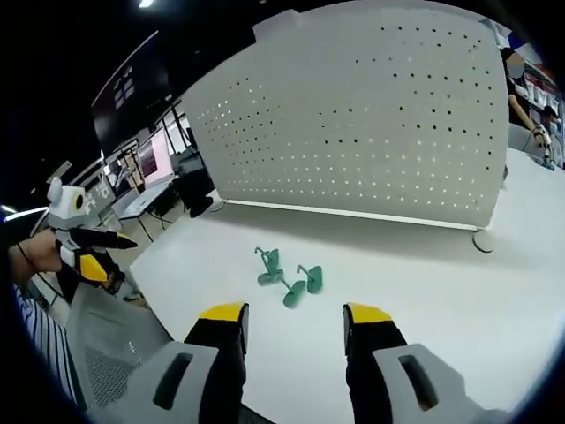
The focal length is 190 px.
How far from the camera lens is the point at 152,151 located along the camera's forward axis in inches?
26.01

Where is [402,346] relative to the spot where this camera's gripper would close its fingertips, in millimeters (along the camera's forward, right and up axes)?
(-75, 33, 3)

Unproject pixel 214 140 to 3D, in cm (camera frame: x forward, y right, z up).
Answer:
(43.0, -20.7, 20.3)

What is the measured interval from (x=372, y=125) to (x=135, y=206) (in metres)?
0.907

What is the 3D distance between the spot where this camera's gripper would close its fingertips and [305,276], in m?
0.155

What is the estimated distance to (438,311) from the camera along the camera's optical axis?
6.41 inches

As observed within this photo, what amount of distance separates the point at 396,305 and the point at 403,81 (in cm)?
30.3

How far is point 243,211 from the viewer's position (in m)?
0.501

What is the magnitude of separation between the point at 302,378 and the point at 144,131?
5.290m

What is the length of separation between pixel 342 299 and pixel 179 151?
587.1 centimetres

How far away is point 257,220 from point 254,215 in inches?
0.91

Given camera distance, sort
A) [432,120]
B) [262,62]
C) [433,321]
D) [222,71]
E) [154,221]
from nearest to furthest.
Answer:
[433,321] < [432,120] < [262,62] < [222,71] < [154,221]

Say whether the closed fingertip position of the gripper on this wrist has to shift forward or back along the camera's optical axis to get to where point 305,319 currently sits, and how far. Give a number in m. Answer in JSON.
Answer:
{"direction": "forward", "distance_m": 0.091}

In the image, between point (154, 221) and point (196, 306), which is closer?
point (196, 306)

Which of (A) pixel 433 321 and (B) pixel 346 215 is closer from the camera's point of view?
(A) pixel 433 321

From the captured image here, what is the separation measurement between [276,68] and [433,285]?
420mm

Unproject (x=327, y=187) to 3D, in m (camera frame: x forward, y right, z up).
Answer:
(0.360, 0.065, 0.058)

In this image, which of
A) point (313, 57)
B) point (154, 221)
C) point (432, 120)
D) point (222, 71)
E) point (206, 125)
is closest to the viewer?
point (432, 120)

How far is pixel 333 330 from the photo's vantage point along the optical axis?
196 millimetres

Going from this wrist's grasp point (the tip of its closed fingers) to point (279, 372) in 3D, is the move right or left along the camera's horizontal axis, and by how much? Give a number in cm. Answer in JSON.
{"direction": "left", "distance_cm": 2.8}

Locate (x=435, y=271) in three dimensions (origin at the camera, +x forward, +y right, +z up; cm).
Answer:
(21.0, 21.0, -8.0)

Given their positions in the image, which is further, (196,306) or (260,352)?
(196,306)

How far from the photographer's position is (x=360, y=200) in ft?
1.110

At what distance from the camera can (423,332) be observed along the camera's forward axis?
15.1cm

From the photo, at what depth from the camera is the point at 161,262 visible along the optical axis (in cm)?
40.1

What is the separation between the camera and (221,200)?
24.08 inches

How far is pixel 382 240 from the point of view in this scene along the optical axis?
0.294 m
